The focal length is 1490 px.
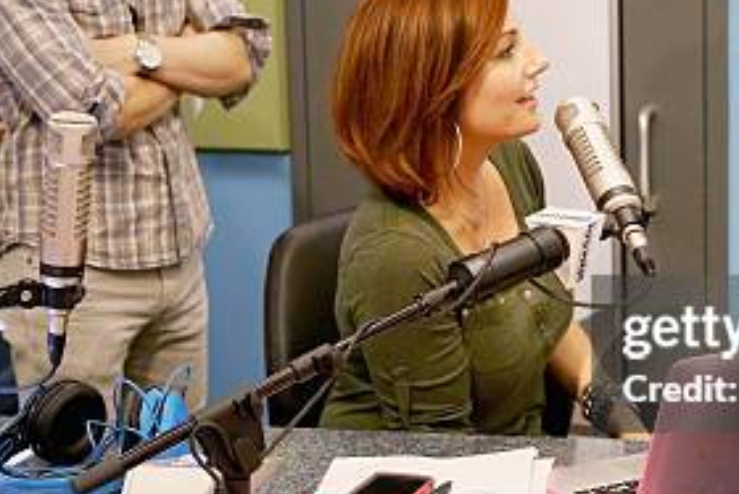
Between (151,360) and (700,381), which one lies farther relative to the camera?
(151,360)

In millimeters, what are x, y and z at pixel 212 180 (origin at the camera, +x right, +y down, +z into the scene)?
(-365, -155, 3489)

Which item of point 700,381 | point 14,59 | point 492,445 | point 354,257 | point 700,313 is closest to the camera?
point 700,381

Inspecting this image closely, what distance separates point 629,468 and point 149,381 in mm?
1345

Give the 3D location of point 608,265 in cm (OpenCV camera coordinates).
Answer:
(51, 4, 317)

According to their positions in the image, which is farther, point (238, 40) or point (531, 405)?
point (238, 40)

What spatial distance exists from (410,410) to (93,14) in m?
1.04

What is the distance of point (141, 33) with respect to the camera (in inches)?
104

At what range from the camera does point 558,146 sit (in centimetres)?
328

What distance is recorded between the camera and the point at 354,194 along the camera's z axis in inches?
132

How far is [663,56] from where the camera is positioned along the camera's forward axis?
3051mm

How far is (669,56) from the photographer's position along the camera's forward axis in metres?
3.04

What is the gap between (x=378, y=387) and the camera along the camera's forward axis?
195 cm

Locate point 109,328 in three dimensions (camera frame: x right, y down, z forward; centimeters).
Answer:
(-44, 14, 259)

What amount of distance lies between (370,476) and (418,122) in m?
0.65

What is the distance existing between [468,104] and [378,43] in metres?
0.15

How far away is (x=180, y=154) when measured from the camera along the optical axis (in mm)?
2690

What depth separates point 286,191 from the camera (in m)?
3.42

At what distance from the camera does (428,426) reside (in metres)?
1.92

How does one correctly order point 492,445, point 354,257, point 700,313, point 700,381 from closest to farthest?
1. point 700,381
2. point 492,445
3. point 354,257
4. point 700,313

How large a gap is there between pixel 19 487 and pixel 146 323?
3.62 ft

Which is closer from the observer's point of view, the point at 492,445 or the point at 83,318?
the point at 492,445

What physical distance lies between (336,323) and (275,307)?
0.31ft
